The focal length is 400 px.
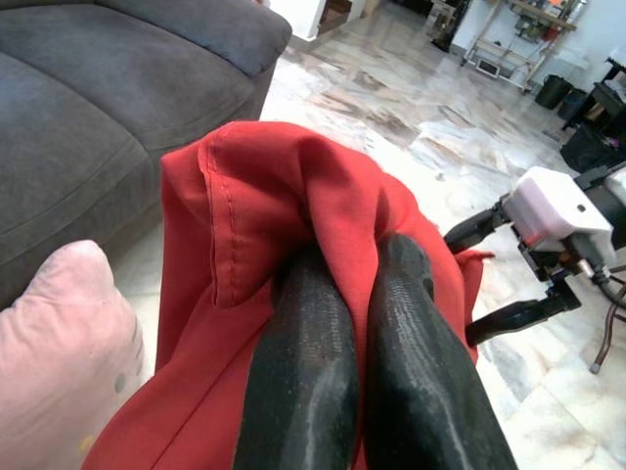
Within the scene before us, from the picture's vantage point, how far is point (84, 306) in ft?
2.061

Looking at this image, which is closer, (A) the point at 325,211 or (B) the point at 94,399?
(A) the point at 325,211

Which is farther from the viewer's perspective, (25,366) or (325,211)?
(25,366)

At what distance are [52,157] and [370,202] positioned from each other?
0.711m

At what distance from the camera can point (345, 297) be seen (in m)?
0.065

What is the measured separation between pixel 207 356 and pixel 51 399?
0.622m

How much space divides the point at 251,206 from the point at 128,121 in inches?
32.72

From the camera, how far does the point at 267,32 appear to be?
113.2cm

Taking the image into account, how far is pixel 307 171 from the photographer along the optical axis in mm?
73

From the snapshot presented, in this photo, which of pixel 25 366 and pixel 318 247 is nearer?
pixel 318 247

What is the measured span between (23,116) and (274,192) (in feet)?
2.474

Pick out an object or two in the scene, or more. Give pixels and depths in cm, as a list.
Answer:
- pink cushion (60,343): 58.4 cm

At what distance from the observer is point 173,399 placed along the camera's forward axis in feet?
0.329

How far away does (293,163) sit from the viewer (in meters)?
0.072

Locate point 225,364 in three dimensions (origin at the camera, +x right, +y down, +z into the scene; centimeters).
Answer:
(-2.2, 3.3, 9.7)

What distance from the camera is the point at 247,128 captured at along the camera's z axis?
0.076 m

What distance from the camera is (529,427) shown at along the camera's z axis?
3.522 ft

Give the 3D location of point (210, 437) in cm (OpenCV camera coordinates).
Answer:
(-2.4, 4.7, 9.0)
